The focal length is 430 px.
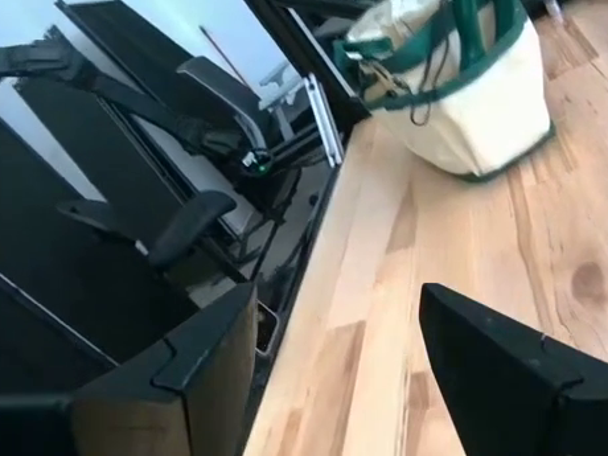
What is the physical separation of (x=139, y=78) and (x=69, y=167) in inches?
33.16

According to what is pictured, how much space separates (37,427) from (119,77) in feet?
9.90

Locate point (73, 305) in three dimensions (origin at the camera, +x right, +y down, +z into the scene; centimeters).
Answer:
(-108.6, 36.7, 200.4)

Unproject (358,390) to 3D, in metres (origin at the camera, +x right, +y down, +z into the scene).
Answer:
(0.039, 0.114, 0.301)

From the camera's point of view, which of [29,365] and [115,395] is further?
[29,365]

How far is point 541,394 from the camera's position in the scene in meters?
0.06

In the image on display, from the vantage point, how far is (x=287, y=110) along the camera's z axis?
220.2 cm

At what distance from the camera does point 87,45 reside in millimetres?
2578

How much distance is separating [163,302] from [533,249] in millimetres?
2343

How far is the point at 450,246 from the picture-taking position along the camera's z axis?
34.7cm

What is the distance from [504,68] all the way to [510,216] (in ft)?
0.36

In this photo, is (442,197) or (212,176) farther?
(212,176)

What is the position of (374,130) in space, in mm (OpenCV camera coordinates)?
(106, -146, 638)

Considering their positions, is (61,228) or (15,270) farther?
(61,228)

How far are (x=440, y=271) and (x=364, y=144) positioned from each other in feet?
1.08

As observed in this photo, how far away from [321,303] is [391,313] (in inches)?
3.48

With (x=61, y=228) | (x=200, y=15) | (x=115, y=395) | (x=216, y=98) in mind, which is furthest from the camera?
(x=200, y=15)

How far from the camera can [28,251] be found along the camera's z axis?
1.93 meters

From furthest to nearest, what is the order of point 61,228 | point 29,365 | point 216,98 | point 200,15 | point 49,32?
point 200,15
point 49,32
point 216,98
point 61,228
point 29,365

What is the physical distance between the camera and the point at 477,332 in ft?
0.25

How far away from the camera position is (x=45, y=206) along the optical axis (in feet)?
6.74

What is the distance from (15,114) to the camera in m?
2.78

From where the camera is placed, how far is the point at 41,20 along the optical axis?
8.228 ft
